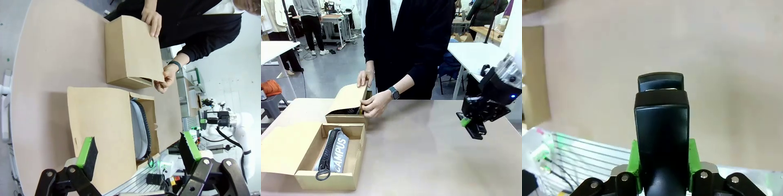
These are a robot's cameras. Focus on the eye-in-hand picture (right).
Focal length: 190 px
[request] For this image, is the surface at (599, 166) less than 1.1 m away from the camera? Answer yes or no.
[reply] Yes
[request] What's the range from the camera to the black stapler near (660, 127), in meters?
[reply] 0.106 m
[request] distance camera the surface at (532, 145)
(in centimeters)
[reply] 66.0 cm
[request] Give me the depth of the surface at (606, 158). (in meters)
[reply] 0.634 m
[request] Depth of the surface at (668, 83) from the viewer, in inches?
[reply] 4.9 in
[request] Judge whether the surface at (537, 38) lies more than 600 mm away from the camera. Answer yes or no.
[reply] No
